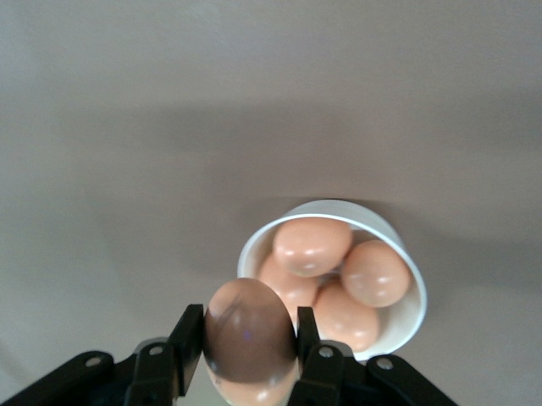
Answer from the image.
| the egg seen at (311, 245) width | 4.9cm |
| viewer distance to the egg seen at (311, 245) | 20.1cm |
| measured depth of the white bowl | 21.6cm |
